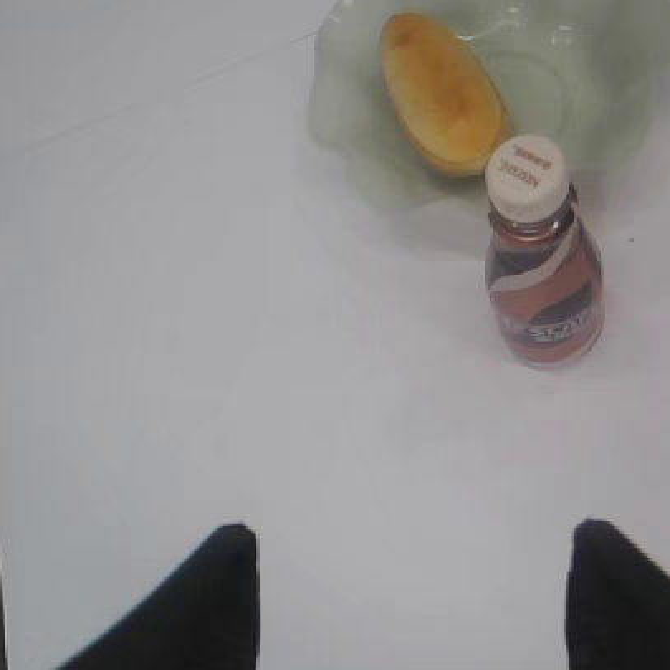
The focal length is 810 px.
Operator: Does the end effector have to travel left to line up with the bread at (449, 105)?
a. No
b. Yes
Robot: a
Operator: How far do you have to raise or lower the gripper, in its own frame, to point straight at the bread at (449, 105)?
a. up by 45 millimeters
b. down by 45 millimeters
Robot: a
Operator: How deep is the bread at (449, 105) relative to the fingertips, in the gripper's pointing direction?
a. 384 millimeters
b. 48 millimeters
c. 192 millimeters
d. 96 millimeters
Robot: a
